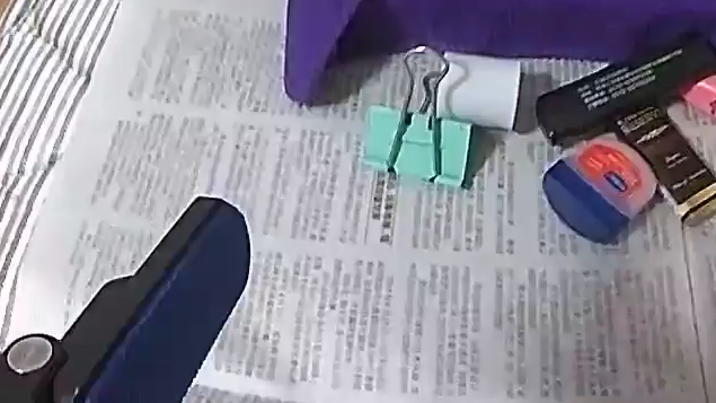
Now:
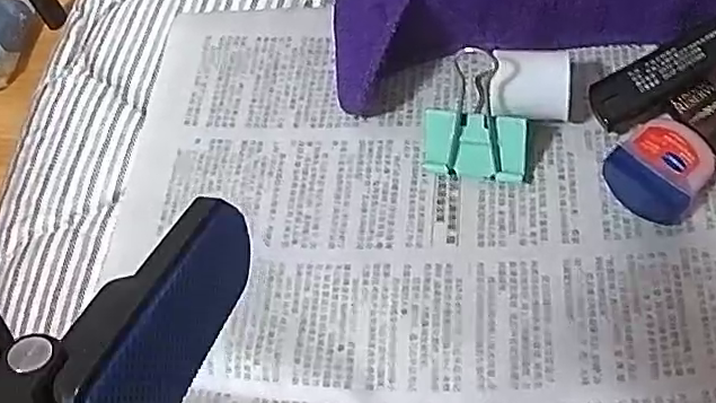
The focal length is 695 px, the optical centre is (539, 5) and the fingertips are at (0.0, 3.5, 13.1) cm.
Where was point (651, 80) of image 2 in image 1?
[599, 98]
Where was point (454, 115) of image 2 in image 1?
[399, 114]
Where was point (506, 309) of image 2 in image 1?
[435, 314]
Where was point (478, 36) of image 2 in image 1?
[432, 36]
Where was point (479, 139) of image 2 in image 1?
[422, 140]
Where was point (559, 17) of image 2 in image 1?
[515, 26]
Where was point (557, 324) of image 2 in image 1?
[485, 333]
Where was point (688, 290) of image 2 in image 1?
[619, 311]
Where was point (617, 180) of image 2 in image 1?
[557, 193]
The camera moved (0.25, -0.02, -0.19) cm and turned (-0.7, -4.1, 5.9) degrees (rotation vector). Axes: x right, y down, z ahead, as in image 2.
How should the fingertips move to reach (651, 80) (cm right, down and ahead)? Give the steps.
Match in image 1: (599, 98)
Lens distortion: small
Without the rotation = (599, 98) rotated by (0.7, 4.1, -5.9) degrees = (658, 81)
Shift in x = 658 - 651 = 7 px, too small to triangulate
Estimated depth ~ 27.6 cm
Right of the camera = (x - centre x) * depth / focal length = (651 - 539) * 27.6 / 695 = 4.4 cm
Down from the camera = (y - centre y) * depth / focal length = (80 - 5) * 27.6 / 695 = 3.0 cm
From the fingertips = (right, down, depth) - fingertips = (4.4, 3.0, 27.6) - (0.0, 3.5, 13.1) = (4.4, -0.5, 14.5) cm
Would closing now pinch that exact spot? no
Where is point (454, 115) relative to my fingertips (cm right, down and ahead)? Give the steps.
Match in image 1: (399, 114)
Lens distortion: small
Without the rotation = (399, 114) rotated by (0.7, 4.1, -5.9) degrees = (462, 115)
Shift in x = 462 - 454 = 8 px, too small to triangulate
Estimated depth ~ 26.9 cm
Right of the camera = (x - centre x) * depth / focal length = (454 - 539) * 26.9 / 695 = -3.3 cm
Down from the camera = (y - centre y) * depth / focal length = (115 - 5) * 26.9 / 695 = 4.3 cm
From the fingertips = (right, down, depth) - fingertips = (-3.3, 4.3, 26.9) - (0.0, 3.5, 13.1) = (-3.3, 0.8, 13.8) cm
Would closing now pinch that exact spot? no
